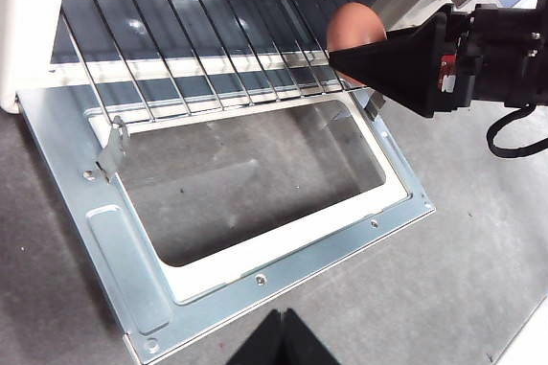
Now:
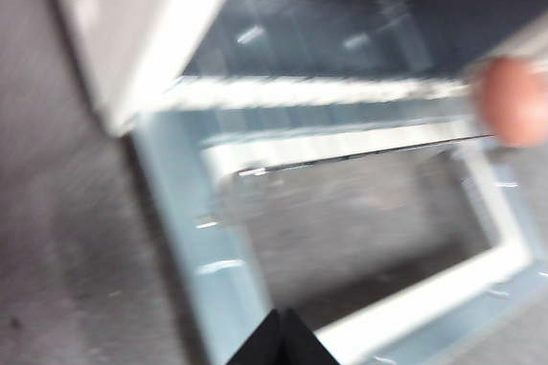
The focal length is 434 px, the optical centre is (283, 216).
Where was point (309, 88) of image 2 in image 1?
[177, 64]
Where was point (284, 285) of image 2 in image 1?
[181, 234]
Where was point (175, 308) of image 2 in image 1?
[79, 257]
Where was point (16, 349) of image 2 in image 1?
out of view
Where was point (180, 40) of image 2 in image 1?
[32, 27]
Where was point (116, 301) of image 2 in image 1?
[24, 254]
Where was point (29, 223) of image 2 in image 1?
out of view
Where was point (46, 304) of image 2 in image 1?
out of view
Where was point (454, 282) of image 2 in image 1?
[329, 215]
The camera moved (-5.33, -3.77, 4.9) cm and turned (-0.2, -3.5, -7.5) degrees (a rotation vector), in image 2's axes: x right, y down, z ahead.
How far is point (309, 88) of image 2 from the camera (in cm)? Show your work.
Same point in image 1: (177, 64)
Lens distortion: small
Without the rotation = (177, 64) rotated by (0.2, 3.5, 7.5) degrees = (225, 53)
Disparity in x = 225 - 309 = -84 px
Pixels from centre = 225 - 283 = -58 px
Depth = (focal length * move right - pixels from centre * move ahead) / disparity = (434 * (-5.33) - (-58) * 4.9) / (-84) = (-2313.22 - (-284.2)) / (-84) = -2029.02 / (-84) = 24.2 cm
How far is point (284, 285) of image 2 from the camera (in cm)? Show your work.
Same point in image 1: (181, 234)
Lens distortion: small
Without the rotation = (181, 234) rotated by (0.2, 3.5, 7.5) degrees = (207, 221)
Disparity in x = 207 - 284 = -77 px
Pixels from centre = 207 - 283 = -76 px
Depth = (focal length * move right - pixels from centre * move ahead) / disparity = (434 * (-5.33) - (-76) * 4.9) / (-77) = (-2313.22 - (-372.4)) / (-77) = -1940.82 / (-77) = 25.2 cm
